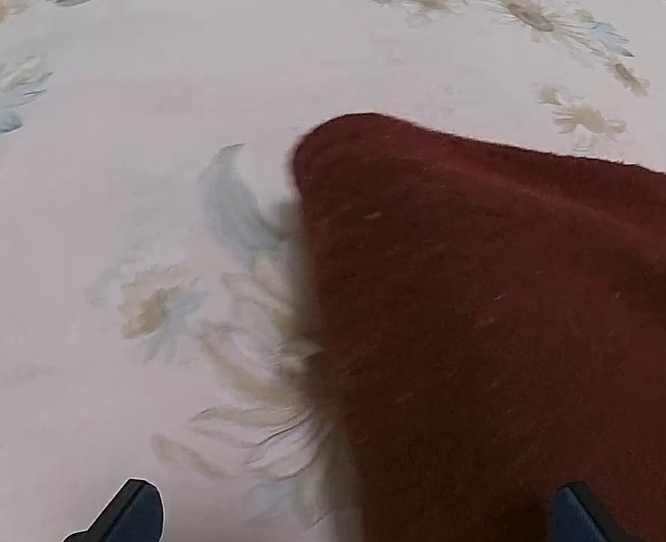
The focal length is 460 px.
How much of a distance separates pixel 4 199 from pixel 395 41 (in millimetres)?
299

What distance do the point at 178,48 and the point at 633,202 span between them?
320mm

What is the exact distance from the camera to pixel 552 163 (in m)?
0.215

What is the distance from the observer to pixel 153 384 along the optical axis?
0.662ft

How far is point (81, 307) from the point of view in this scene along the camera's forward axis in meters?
0.215

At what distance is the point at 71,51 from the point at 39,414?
11.50 inches

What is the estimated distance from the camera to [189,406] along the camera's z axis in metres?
0.199

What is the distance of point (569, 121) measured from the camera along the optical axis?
0.316m

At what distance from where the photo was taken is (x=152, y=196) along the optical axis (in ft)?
0.811

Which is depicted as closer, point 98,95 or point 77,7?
point 98,95

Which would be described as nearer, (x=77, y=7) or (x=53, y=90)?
(x=53, y=90)

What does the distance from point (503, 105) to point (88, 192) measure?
28.2 centimetres

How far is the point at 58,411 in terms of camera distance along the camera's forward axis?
191mm

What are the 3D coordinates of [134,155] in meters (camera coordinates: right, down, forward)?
(-0.119, -0.073, 0.260)

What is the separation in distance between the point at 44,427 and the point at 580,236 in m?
0.263

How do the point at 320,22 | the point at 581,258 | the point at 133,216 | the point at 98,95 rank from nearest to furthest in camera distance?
the point at 581,258, the point at 133,216, the point at 98,95, the point at 320,22

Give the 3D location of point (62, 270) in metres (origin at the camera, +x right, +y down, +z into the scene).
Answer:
(-0.146, -0.006, 0.224)

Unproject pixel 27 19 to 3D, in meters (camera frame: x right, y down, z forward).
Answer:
(-0.305, -0.270, 0.348)

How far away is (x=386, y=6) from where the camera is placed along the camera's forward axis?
36.4cm

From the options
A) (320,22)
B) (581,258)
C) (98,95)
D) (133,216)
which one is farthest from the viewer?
(320,22)

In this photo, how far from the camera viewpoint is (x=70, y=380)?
19.8 cm

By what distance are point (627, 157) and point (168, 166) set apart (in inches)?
12.84

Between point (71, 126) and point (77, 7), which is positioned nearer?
point (71, 126)
